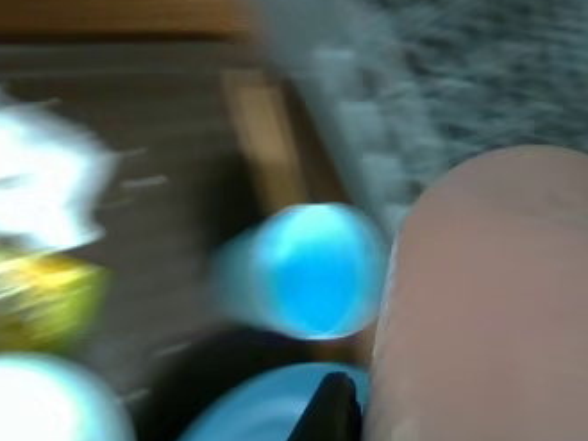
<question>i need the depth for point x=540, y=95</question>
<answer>From the viewpoint of this photo, point x=540, y=95 is 57.3cm away.</answer>
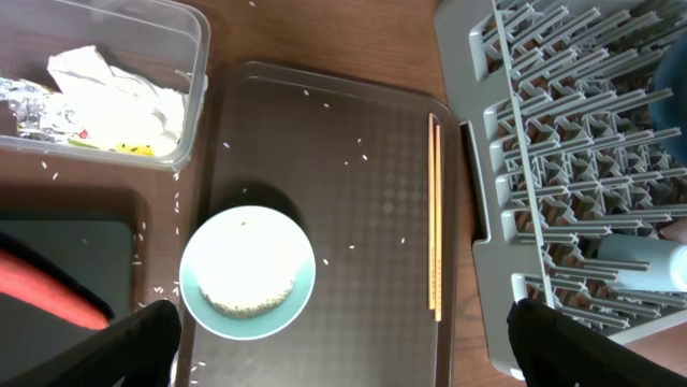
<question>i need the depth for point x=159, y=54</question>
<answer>From the viewpoint of this photo, point x=159, y=54 is 34.4cm away.</answer>
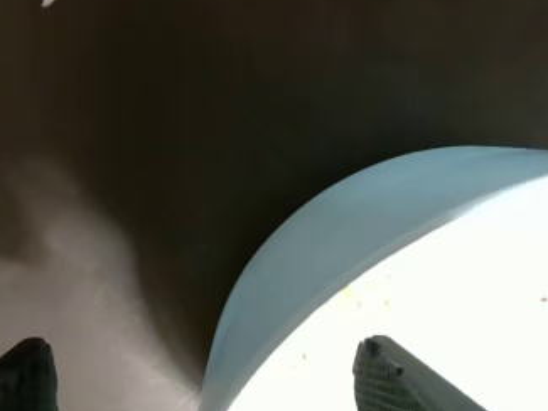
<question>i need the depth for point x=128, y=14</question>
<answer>From the viewpoint of this photo, point x=128, y=14 is 9.7cm away.</answer>
